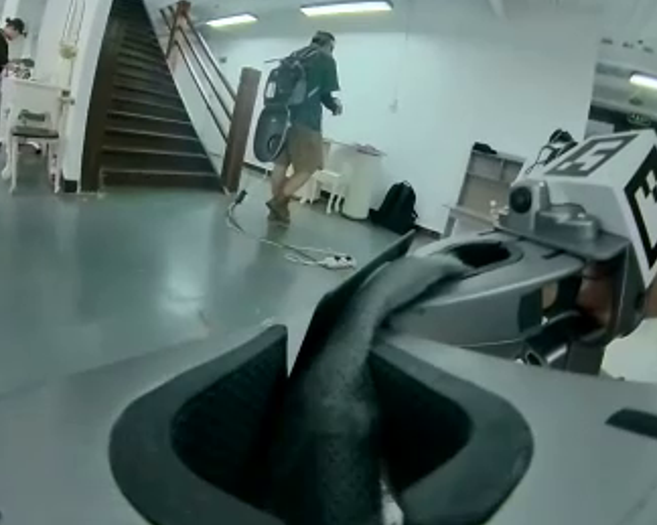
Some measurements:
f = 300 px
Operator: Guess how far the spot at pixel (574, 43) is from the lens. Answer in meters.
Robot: 1.897 meters
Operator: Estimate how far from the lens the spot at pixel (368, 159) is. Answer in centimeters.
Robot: 295.6 centimeters
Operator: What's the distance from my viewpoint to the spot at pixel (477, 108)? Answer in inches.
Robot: 101.4 inches
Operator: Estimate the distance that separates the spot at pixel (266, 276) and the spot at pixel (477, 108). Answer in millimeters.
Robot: 2561 millimeters
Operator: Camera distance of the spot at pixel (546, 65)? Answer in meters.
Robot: 2.109 meters
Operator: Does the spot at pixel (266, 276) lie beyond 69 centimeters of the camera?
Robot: Yes
